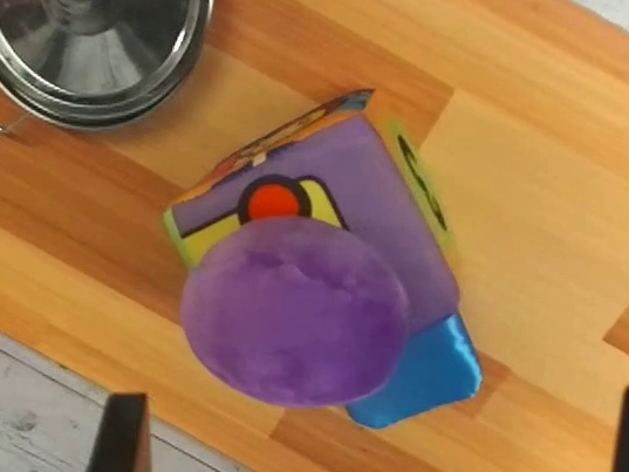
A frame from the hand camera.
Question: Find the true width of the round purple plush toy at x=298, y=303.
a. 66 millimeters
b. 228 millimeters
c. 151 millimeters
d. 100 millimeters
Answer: a

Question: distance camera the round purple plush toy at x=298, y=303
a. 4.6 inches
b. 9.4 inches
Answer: b

